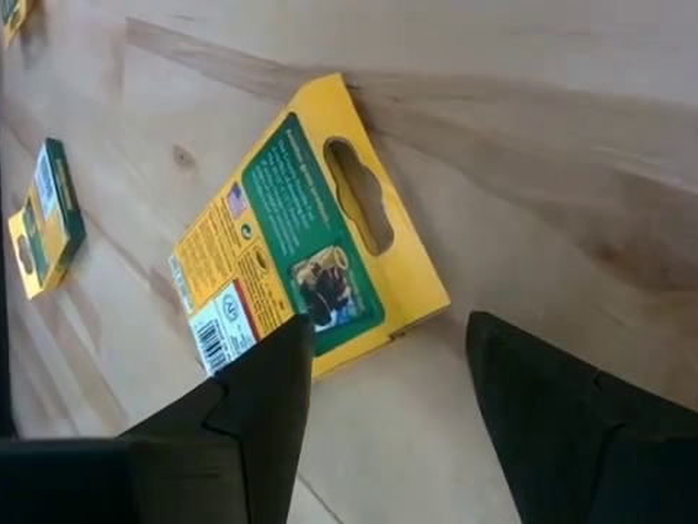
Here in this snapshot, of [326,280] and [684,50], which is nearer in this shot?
[684,50]

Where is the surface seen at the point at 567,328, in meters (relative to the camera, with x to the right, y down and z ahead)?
(0.043, 0.013, 0.091)

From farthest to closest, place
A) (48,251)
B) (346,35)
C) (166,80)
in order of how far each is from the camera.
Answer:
(48,251), (166,80), (346,35)

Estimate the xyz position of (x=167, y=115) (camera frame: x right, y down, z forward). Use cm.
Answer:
(-7.4, -6.0, 19.3)

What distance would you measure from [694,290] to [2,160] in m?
0.521

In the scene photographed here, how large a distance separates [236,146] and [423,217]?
0.080 m

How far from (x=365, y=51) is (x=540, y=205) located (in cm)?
5.8

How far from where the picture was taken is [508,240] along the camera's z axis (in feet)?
0.320

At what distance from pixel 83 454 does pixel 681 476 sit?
0.054 metres

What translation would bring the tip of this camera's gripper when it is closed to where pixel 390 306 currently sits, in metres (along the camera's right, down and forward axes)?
(-0.002, -0.007, 0.005)

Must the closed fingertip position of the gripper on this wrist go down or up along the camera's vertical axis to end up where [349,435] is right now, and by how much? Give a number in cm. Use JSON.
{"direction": "down", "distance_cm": 3.4}

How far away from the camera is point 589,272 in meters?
0.087

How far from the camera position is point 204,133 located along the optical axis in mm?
175

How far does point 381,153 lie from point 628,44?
5.7 cm

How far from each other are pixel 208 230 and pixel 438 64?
0.093 m

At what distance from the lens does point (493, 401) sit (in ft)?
0.301

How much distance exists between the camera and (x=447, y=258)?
0.356ft

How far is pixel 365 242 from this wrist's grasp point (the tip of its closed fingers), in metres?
0.025

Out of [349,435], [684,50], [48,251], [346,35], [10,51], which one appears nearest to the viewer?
[684,50]

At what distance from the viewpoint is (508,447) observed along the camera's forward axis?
86 millimetres

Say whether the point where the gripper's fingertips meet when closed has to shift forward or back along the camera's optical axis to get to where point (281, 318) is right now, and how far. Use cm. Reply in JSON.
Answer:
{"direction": "forward", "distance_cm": 2.9}

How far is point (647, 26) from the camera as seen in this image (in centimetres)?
7.5

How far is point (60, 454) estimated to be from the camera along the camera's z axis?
34mm

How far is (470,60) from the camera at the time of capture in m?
0.097

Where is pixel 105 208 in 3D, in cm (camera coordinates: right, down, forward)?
(-13.2, -2.9, 25.7)

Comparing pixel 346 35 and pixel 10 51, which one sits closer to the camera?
pixel 346 35
